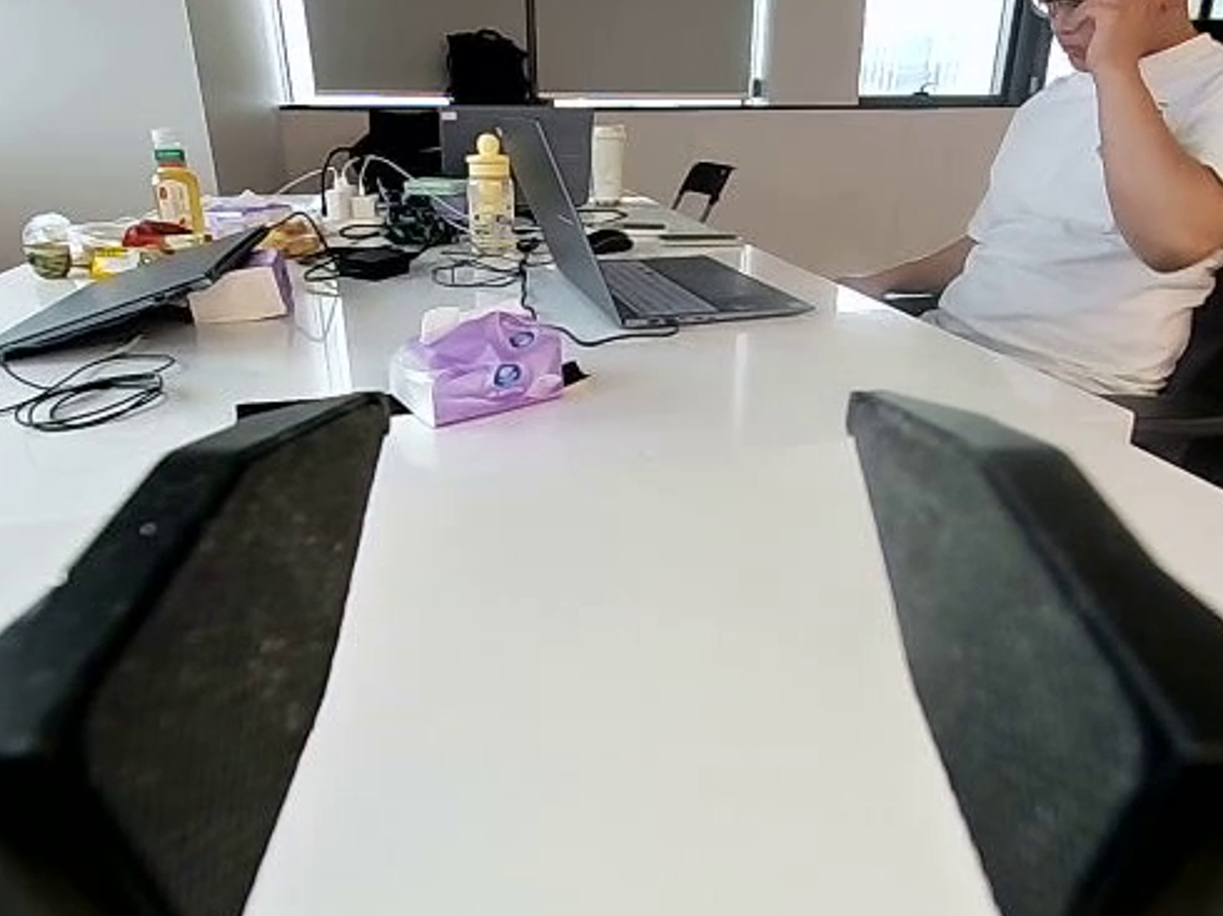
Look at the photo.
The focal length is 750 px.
As far as I can tell, the white counter at (612, 752) is 30.0 centimetres from the camera.
The purple tissue pack at (477, 365) measures 8.3 centimetres across.
The longest measurement of the purple tissue pack at (477, 365) is around 14.6 centimetres.
